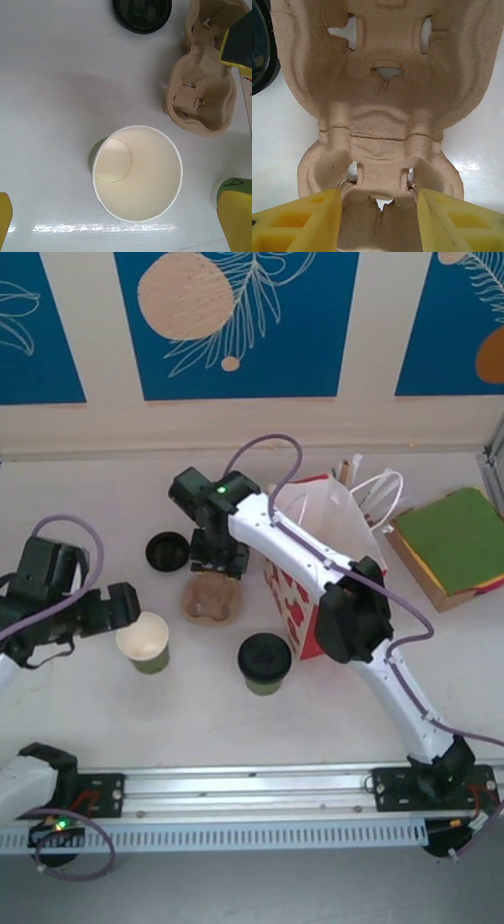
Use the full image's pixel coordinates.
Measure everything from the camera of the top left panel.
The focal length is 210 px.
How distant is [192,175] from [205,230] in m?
0.090

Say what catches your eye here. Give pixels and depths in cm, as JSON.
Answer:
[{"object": "lidless cup", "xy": [137, 173], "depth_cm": 27.4}]

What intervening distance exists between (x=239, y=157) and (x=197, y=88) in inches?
5.56

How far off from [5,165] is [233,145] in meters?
0.350

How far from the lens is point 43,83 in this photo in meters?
0.266

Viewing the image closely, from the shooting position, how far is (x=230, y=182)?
0.322 metres

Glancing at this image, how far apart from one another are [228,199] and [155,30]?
0.272 m

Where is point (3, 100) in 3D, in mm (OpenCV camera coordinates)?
(-155, -32, 249)

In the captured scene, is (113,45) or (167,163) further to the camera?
(113,45)

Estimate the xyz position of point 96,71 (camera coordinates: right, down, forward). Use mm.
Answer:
(-42, -78, 290)

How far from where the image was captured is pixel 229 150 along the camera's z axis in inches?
14.04

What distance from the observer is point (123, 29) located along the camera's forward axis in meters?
0.306

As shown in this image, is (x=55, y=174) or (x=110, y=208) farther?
(x=55, y=174)

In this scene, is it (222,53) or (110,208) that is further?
(222,53)

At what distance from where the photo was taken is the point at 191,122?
0.280m

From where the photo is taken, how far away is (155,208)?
20.0cm

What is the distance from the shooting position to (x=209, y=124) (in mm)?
307

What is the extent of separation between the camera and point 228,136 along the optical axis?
0.358m
